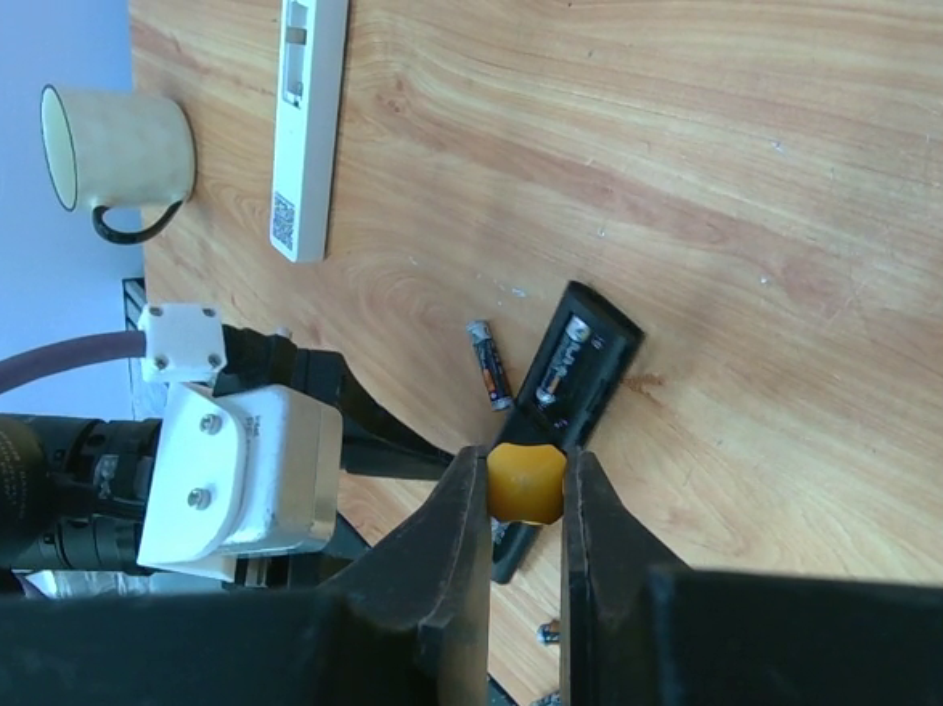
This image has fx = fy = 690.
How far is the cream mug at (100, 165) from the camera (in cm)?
51.4
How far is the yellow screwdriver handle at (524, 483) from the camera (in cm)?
13.1
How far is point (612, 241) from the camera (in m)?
0.26
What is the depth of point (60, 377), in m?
0.74
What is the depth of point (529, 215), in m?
0.29
